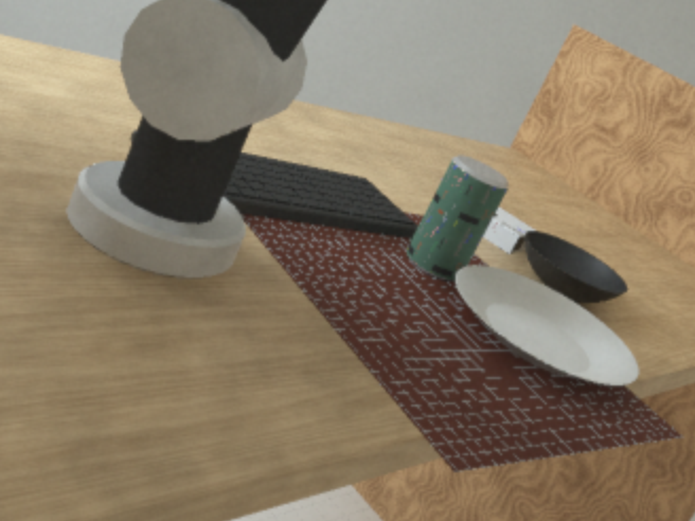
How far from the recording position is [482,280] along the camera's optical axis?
0.86 m

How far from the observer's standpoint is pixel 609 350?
2.758 ft

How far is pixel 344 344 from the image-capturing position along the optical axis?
0.65 metres

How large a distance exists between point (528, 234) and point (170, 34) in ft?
1.91

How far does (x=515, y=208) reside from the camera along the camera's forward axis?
50.17 inches

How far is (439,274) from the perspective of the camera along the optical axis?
33.57 inches

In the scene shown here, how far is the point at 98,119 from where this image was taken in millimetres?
864

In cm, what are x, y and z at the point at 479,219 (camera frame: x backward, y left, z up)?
(-83.0, -13.6, 4.3)

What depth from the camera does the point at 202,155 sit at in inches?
24.45

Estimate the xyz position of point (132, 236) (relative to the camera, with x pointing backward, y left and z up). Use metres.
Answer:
(-0.615, 0.152, 0.019)

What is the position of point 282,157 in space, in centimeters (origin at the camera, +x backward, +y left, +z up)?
(-100.6, 7.6, 12.5)

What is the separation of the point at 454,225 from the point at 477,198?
0.124ft

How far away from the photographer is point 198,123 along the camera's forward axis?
58.9cm

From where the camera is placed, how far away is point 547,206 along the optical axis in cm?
138.4

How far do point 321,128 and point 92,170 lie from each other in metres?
0.58

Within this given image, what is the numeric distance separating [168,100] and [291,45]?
0.314ft
